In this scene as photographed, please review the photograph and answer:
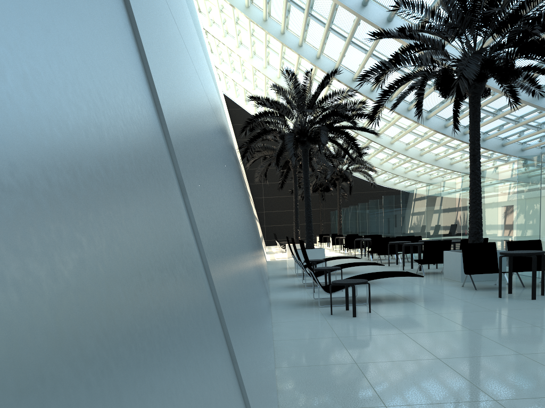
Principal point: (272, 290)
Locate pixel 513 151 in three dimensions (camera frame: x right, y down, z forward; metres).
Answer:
(11.28, -6.50, 21.74)

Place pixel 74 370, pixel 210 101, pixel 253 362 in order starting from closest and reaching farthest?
pixel 74 370
pixel 253 362
pixel 210 101

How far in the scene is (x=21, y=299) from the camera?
0.52 meters

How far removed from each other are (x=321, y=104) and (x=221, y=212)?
13.8 metres

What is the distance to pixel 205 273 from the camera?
6.27 feet

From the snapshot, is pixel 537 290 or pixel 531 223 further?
pixel 531 223

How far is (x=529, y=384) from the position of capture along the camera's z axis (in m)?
3.77

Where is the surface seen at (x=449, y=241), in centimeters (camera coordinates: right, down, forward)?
(449, -122, 1174)

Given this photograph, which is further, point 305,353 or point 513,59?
point 513,59

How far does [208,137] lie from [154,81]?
2.46 meters

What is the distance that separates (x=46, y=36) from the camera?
828 millimetres

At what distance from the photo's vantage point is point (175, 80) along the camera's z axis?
2.70 m

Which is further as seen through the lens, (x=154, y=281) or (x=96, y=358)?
(x=154, y=281)

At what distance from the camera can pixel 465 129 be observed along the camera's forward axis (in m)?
21.6

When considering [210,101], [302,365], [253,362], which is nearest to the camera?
[253,362]

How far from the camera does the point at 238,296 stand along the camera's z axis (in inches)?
113

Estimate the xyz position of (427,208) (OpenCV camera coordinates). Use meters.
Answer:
(5.21, -2.75, 15.60)

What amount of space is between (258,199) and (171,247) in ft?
130

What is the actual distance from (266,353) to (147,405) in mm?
3160

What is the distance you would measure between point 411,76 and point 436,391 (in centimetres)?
933

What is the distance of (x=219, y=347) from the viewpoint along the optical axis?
1.76 meters

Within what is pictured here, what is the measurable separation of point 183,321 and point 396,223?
68.3 feet

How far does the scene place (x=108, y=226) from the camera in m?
0.88
